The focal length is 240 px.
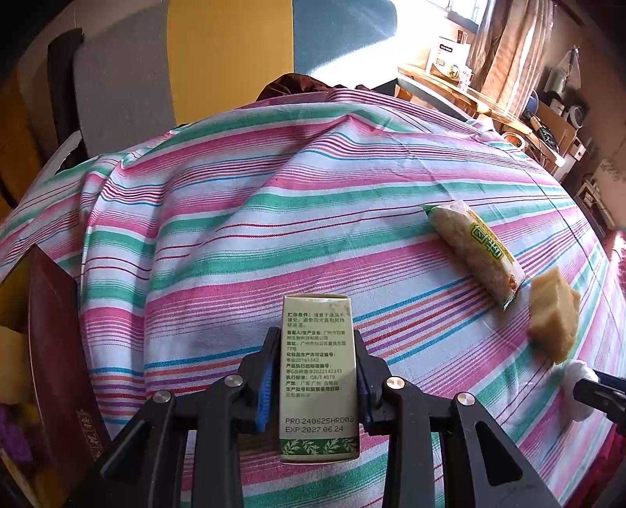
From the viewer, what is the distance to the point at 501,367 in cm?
12.1

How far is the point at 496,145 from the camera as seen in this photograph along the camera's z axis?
15.69 inches

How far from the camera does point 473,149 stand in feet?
0.966

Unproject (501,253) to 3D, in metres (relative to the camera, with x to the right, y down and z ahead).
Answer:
(0.146, -0.015, 0.142)

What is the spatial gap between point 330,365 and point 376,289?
0.072 meters

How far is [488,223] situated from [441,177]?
0.073 meters

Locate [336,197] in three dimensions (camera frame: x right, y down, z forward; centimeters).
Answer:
(2.0, -6.1, 18.7)

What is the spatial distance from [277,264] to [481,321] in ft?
0.489

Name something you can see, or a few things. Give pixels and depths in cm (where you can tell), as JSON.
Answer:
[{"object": "striped cloth", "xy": [274, 203], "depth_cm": 16.7}, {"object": "small pale-green carton", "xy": [319, 375], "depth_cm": 8.6}, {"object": "dark red box", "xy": [58, 351]}]

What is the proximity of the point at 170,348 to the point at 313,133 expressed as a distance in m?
0.229

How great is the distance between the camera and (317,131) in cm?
21.8

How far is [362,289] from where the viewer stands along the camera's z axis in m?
0.146

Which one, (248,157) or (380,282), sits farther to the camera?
(248,157)

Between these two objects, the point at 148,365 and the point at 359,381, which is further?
the point at 148,365

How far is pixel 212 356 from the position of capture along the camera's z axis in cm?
11.3

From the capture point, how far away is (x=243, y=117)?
7.95 inches

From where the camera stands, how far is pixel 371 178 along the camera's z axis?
0.680ft

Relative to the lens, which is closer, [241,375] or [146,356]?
[241,375]
